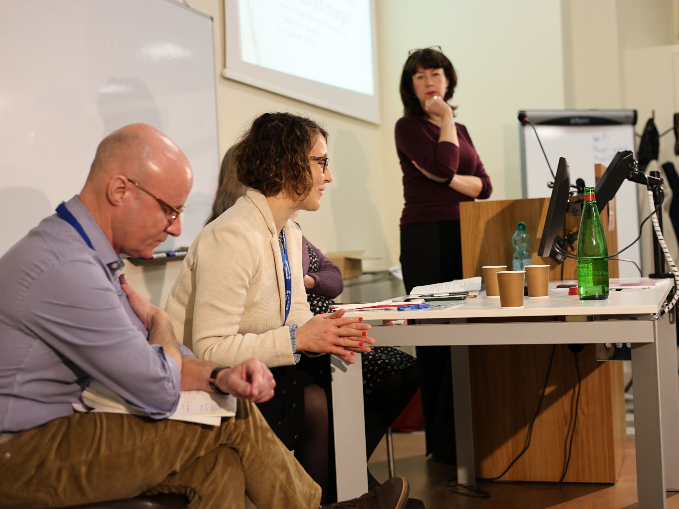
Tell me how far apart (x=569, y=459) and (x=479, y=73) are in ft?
9.08

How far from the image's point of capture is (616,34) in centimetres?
462

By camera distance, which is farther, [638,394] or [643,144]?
[643,144]

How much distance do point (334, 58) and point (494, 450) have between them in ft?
8.07

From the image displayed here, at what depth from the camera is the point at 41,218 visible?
2292 mm

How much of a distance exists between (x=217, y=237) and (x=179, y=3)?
158cm

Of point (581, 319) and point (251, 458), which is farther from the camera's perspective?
point (581, 319)

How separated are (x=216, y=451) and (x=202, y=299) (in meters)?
0.46

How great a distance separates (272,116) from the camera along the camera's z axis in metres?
2.00

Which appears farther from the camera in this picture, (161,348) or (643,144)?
(643,144)

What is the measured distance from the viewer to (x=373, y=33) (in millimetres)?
4700

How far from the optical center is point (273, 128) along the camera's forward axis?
77.1 inches

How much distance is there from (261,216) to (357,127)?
2703mm

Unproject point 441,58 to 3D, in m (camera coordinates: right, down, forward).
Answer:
(0.46, -0.87, 3.22)

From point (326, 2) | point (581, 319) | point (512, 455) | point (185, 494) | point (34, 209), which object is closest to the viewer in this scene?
point (185, 494)

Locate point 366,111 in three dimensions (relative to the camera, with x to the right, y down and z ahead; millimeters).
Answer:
(169, -904, 4563)

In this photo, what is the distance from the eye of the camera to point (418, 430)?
368 centimetres

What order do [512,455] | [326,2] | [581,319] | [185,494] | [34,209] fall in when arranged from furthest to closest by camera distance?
1. [326,2]
2. [512,455]
3. [34,209]
4. [581,319]
5. [185,494]

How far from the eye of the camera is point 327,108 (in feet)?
13.4

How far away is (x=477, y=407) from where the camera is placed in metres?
2.73

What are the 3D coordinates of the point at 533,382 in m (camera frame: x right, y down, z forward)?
(0.72, 0.47, 2.66)

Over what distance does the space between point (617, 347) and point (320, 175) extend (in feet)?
2.89

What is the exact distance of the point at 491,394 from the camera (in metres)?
2.71
